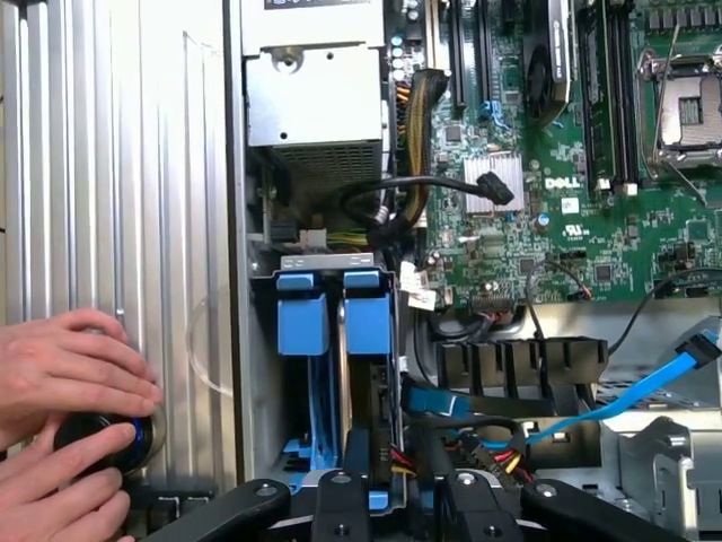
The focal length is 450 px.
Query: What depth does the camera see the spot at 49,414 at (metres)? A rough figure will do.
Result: 0.33m
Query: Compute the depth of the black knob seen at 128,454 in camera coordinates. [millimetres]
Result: 342mm
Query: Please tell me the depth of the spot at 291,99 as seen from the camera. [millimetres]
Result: 209mm
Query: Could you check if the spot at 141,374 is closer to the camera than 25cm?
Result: no
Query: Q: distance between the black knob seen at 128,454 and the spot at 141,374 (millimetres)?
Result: 62mm
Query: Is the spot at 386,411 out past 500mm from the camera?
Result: no
